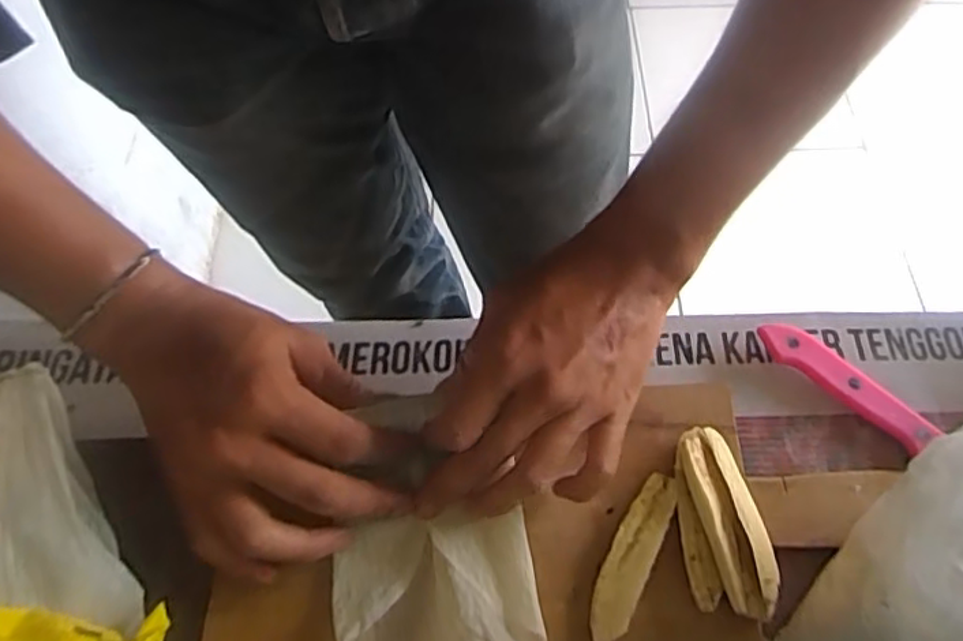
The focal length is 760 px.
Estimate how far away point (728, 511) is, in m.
0.363
